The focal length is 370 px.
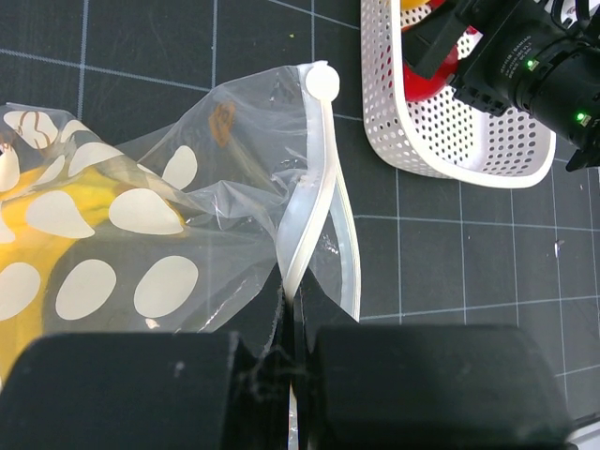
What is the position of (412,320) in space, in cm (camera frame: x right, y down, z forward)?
(12.7, 10.5, 41.6)

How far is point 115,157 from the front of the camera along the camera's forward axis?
0.28 m

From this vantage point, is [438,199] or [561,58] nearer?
[561,58]

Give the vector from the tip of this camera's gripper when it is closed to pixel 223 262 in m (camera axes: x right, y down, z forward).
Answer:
(-0.061, 0.011, 0.158)

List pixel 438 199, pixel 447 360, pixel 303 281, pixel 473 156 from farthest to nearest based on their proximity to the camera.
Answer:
pixel 473 156 > pixel 438 199 > pixel 303 281 > pixel 447 360

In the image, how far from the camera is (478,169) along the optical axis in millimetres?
478

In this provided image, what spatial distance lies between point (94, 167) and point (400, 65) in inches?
10.98

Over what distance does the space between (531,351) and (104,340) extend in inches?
1.55

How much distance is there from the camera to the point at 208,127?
1.069ft

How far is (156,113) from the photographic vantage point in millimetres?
309

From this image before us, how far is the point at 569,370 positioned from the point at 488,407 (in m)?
0.67

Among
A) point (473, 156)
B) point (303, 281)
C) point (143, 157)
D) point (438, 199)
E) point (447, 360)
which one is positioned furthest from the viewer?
point (473, 156)

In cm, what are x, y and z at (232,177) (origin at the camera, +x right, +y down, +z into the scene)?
(-6.0, -4.3, 32.3)

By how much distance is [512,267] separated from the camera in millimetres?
503

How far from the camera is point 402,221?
420 millimetres

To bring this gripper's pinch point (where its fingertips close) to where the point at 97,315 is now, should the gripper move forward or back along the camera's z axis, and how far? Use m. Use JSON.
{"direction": "forward", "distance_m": 0.122}

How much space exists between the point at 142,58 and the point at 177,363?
1.112 feet

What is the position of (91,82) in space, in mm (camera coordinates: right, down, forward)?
(-166, -114, 289)

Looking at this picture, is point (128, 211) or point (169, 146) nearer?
point (128, 211)

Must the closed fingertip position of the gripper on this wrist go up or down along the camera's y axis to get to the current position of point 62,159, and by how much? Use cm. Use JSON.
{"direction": "up", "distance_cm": 6.8}

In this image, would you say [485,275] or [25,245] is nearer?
[25,245]

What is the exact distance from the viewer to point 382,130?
37.5 cm

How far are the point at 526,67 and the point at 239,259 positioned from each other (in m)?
0.26

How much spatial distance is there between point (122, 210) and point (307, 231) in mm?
208

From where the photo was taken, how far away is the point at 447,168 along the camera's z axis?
344mm

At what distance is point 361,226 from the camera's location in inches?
15.52

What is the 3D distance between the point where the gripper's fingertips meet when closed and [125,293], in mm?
188
